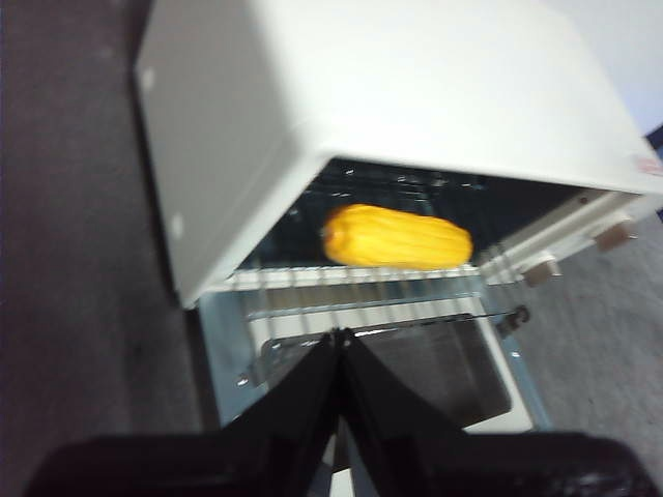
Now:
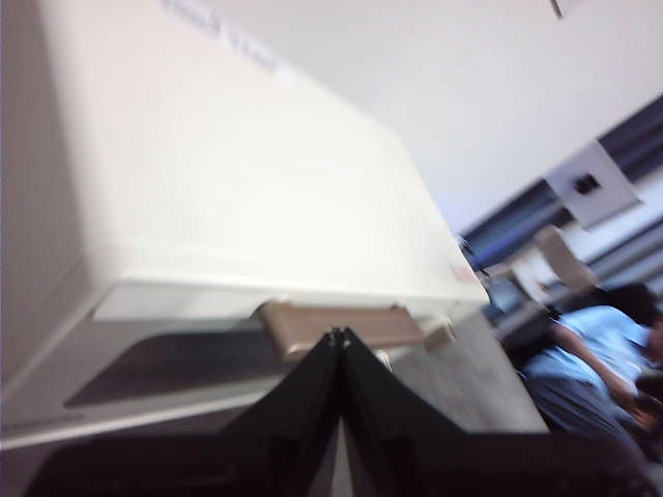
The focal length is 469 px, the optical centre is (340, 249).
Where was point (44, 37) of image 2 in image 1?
out of view
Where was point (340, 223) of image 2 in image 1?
[510, 106]
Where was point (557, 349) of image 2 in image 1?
out of view
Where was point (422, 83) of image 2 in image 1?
out of view
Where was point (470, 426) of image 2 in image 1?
[641, 338]
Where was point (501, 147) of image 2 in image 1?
out of view
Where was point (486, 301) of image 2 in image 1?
out of view
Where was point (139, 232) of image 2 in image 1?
[333, 109]
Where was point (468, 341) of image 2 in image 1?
[645, 252]
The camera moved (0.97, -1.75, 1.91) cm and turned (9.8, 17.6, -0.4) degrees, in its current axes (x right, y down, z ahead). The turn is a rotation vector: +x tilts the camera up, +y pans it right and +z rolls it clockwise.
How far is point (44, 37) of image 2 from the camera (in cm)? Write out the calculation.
Match in image 1: out of view, so can't triangulate
Depth by eye ~ 18.9 cm
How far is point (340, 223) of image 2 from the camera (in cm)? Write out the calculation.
Match in image 1: (510, 106)
Lens distortion: small
Without the rotation = (510, 106) rotated by (-9.8, -17.6, 0.4) degrees = (356, 197)
Shift in y = 197 - 223 = -26 px
Pixels from centre = 197 - 249 = -52 px
Depth = (focal length * move down - pixels from centre * move ahead) / shift = (469 * (-1.75) - (-52) * 1.91) / (-26) = (-820.75 - (-99.32)) / (-26) = -721.43 / (-26) = 27.7 cm
